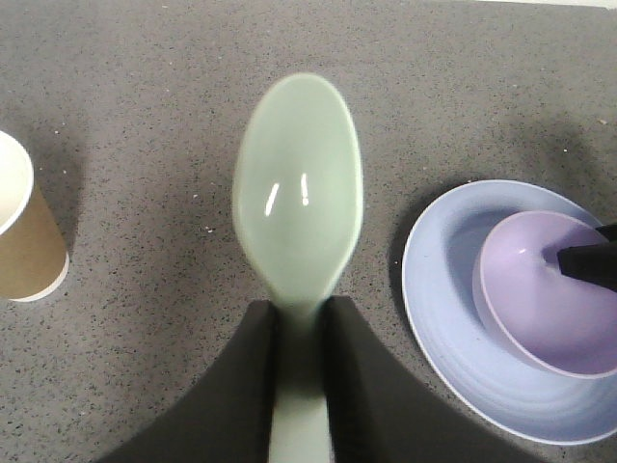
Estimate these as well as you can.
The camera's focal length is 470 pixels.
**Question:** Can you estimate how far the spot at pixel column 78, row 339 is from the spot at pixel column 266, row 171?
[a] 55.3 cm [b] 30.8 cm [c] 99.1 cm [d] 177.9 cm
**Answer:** b

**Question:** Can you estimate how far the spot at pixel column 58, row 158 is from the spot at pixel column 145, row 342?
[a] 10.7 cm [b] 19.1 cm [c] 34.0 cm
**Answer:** b

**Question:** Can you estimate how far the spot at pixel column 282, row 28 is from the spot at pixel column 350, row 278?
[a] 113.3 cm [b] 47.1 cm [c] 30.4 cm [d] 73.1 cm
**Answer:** c

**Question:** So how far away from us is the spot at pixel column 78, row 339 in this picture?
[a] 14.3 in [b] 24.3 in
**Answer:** a

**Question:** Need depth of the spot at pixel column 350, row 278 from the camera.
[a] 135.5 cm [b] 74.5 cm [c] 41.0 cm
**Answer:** c

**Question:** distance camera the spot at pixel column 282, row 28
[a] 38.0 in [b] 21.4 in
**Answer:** b

